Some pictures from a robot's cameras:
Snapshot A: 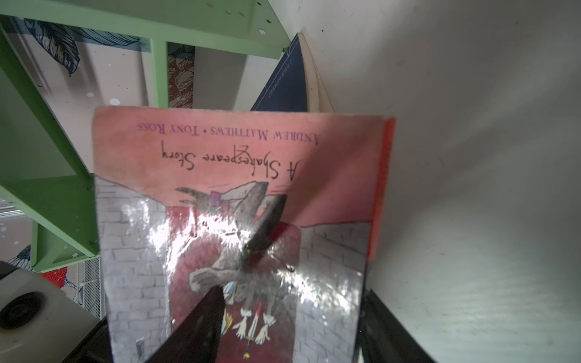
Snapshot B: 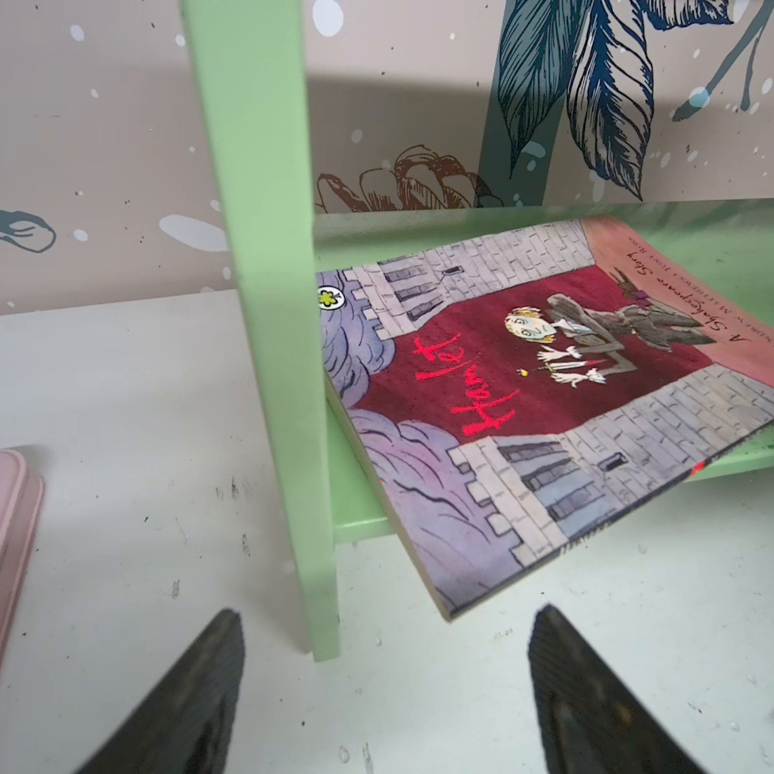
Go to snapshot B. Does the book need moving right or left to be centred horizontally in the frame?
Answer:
left
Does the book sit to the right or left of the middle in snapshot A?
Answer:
left
